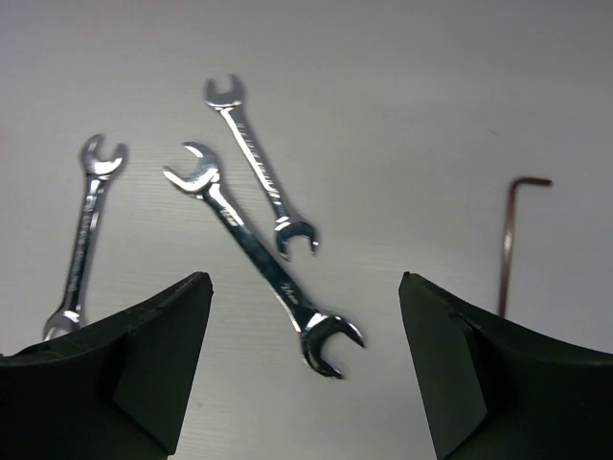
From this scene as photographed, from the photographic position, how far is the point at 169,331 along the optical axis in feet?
0.348

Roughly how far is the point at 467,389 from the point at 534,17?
0.346m

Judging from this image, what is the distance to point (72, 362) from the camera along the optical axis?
0.210 feet

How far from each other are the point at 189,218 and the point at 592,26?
0.366m

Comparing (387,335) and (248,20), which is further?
(248,20)

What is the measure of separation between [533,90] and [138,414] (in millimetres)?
350

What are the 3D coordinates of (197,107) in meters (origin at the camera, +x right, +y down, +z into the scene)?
(-0.090, -0.103, 0.321)

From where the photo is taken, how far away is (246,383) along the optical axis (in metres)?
0.291

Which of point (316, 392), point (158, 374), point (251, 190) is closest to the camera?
point (158, 374)

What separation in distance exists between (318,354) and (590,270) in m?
0.217

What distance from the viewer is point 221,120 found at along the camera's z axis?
0.318 m

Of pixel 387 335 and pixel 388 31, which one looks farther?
pixel 388 31

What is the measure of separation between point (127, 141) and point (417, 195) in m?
0.247

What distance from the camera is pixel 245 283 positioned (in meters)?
0.300

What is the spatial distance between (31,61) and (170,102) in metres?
0.139

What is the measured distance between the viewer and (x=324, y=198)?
0.304 metres

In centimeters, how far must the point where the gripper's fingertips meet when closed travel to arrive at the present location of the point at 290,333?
15.7

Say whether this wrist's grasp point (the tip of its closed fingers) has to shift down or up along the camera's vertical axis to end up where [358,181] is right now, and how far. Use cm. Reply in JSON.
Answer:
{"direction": "up", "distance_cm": 5.8}

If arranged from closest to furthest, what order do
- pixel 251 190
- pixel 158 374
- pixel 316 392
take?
pixel 158 374
pixel 316 392
pixel 251 190

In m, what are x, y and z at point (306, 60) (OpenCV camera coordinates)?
(0.002, -0.142, 0.319)

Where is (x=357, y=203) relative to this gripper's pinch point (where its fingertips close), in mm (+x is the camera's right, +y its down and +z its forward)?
(43, -41, 153)

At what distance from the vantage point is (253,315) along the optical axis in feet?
0.974

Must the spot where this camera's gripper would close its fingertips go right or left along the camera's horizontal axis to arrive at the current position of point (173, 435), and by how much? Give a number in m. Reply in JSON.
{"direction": "left", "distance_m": 0.038}

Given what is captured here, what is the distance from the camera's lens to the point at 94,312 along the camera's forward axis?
30.6 cm

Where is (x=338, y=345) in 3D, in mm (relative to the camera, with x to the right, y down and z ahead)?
(27, 90, 289)

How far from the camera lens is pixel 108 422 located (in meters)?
0.075

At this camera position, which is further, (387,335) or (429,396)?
(387,335)
